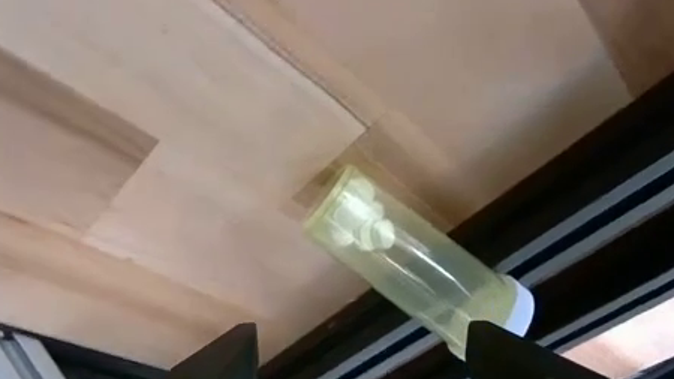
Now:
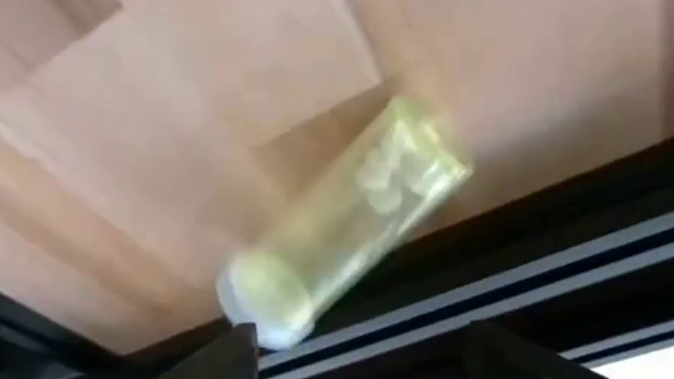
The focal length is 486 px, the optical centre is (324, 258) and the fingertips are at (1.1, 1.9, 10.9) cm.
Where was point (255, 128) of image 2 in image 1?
[278, 193]
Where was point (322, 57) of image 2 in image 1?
[312, 127]
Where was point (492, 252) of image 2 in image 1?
[508, 232]
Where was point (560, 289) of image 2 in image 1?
[576, 254]
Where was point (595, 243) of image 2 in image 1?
[601, 201]
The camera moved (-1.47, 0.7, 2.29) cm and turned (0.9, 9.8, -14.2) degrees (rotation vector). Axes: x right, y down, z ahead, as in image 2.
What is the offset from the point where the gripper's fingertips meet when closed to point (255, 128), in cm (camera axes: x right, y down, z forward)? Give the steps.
Match in image 1: (278, 193)
Lens distortion: small
With the camera's turn undone = (278, 193) rotated by (-0.9, -9.8, 14.2) degrees = (210, 179)
Parallax in y = 179 - 128 = 51 px
Pixels from centre = 179 - 258 = -79 px
Depth = (focal length * move down - pixels from centre * move ahead) / parallax = (486 * 0.7 - (-79) * 2.29) / 51 = (340.2 - (-180.91)) / 51 = 521.11 / 51 = 10.2 cm
Right of the camera = (x - centre x) * depth / focal length = (255 - 324) * 10.2 / 486 = -1.4 cm
Down from the camera = (y - centre y) * depth / focal length = (128 - 258) * 10.2 / 486 = -2.7 cm
Offset = (right, down, depth) - fingertips = (-1.4, -2.7, 10.2) - (1.1, 1.9, 10.9) = (-2.5, -4.6, -0.7) cm
Between the fingers? no
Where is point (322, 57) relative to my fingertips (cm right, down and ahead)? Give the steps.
Match in image 1: (312, 127)
Lens distortion: small
With the camera's turn undone = (312, 127) rotated by (-0.9, -9.8, 14.2) degrees = (261, 124)
Parallax in y = 124 - 57 = 67 px
Pixels from centre = 124 - 258 = -134 px
Depth = (focal length * move down - pixels from centre * move ahead) / parallax = (486 * 0.7 - (-134) * 2.29) / 67 = (340.2 - (-306.86)) / 67 = 647.06 / 67 = 9.7 cm
Right of the camera = (x - centre x) * depth / focal length = (322 - 324) * 9.7 / 486 = 0.0 cm
Down from the camera = (y - centre y) * depth / focal length = (57 - 258) * 9.7 / 486 = -4.0 cm
Offset = (right, down, depth) - fingertips = (0.0, -4.0, 9.7) - (1.1, 1.9, 10.9) = (-1.1, -5.9, -1.2) cm
Between the fingers? no
